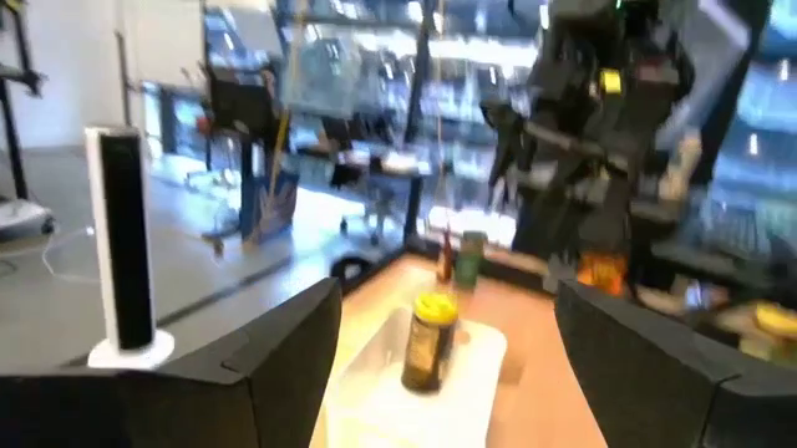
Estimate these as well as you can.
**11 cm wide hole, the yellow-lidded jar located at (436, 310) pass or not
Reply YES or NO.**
YES

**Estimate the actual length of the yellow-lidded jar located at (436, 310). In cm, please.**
11.2 cm

